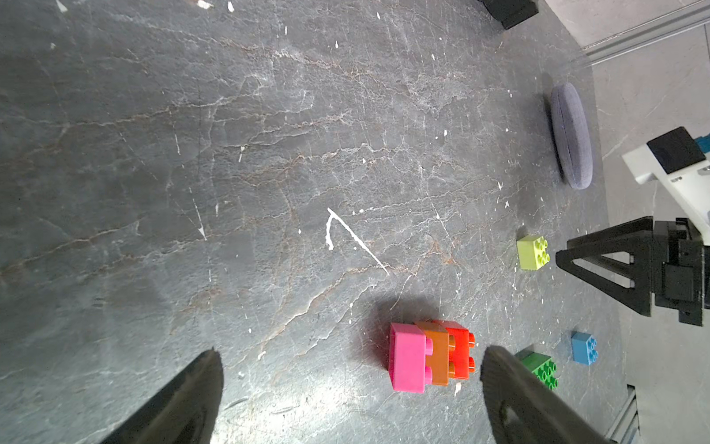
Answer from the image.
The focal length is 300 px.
camera to point (10,390) distance pls
Use cm. Answer in JSON. Answer: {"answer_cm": 10.6}
how far point (342,389) from point (592,178)
Use cm. Answer in JSON. Answer: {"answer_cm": 68.9}
how far away is point (74,1) from the camera in this shot
Use cm. Answer in JSON. Answer: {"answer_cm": 11.7}
Please compare point (273,428) and point (549,26) and say which is nearer to the camera. Answer in JSON. Answer: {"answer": "point (273,428)"}
What's the distance from my viewpoint to point (342,389)? Use cm. Answer in JSON. Answer: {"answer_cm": 19.4}
